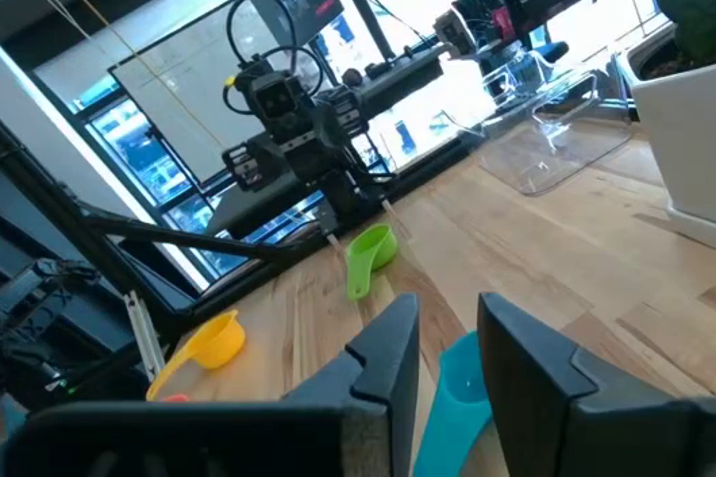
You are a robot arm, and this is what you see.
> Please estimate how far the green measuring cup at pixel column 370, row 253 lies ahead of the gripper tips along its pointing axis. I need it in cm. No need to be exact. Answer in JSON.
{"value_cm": 40}
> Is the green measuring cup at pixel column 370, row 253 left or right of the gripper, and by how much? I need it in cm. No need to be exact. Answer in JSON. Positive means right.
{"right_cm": -6}
